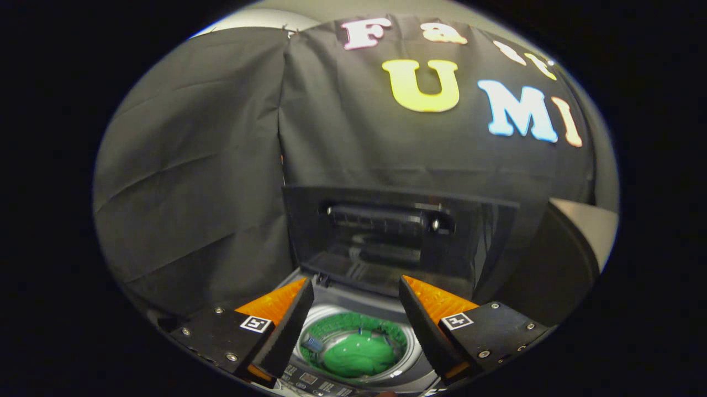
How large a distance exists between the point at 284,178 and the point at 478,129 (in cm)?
85.2

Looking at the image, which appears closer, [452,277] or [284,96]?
[452,277]

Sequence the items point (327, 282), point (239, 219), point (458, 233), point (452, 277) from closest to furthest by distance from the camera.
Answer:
point (458, 233), point (452, 277), point (327, 282), point (239, 219)

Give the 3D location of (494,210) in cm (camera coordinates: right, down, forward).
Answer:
(16.9, 0.6, 17.9)

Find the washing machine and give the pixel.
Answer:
(331,380)

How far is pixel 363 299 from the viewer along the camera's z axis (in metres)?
0.315

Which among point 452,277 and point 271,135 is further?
point 271,135

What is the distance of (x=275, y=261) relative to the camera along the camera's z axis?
72.3 centimetres

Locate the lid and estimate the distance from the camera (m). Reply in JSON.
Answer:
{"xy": [397, 237], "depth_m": 0.254}

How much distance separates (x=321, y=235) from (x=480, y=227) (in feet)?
0.846

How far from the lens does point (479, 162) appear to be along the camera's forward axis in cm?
59.0

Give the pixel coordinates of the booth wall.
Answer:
(193, 182)

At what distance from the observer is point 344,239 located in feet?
0.984

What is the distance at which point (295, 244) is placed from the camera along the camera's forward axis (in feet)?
1.220

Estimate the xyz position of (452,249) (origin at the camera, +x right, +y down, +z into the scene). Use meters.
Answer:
(0.136, 0.073, 0.230)

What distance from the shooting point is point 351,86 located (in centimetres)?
61.1

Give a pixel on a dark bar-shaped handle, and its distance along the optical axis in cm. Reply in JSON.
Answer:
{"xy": [381, 218], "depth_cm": 24.1}

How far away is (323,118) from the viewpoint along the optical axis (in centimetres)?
65.9

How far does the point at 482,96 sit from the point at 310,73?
762 millimetres

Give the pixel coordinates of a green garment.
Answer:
(359, 355)

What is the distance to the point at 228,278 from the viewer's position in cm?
55.8

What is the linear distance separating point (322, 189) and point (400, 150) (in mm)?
515
